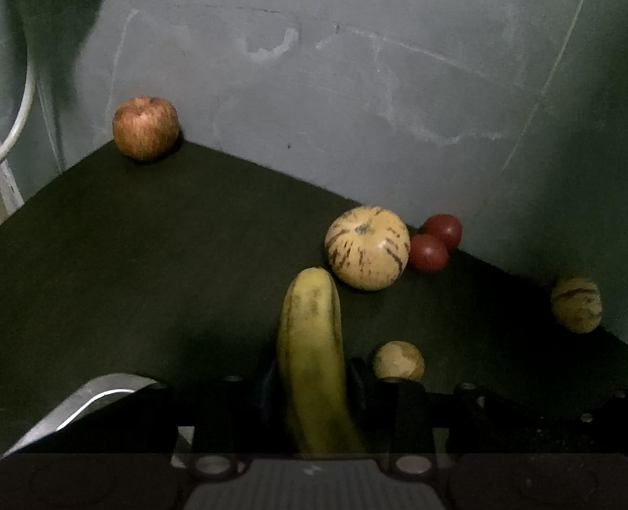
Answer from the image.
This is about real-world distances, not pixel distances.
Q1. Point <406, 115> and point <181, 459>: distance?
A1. 24.6 cm

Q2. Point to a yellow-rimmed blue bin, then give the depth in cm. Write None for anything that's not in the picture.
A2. None

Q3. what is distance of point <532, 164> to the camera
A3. 20.9 cm

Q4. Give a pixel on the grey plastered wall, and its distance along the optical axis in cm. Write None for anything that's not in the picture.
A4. <379, 78>, 22.0 cm

